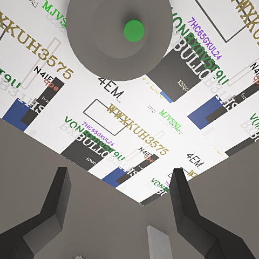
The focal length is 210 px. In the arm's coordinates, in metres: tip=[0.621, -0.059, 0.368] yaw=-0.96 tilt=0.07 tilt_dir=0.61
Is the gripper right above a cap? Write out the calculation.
Cap: pixel (134, 30)
Spot straight below the gripper: (122, 37)
Gap right in the picture ≈ 0.019 m
Gap up in the picture ≈ 0.013 m
Picture right, in the arm's axes = (cos(yaw), sin(yaw)) = (cos(-0.96), sin(-0.96)) = (0.574, -0.819)
Picture up, in the arm's axes = (-sin(yaw), cos(yaw)) = (0.819, 0.574)
Move = gap right × picture right + gap up × picture up = 0.019 × (0.574, -0.819) + 0.013 × (0.819, 0.574) = (0.022, -0.008) m
New position = tip + move = (0.621, -0.059) + (0.022, -0.008) = (0.643, -0.067) m
Distance to move = √(0.022² + (-0.008)²) = 0.023 m
Lined up (within 0.02 m)? 0.023 ≥ 0.02, so no
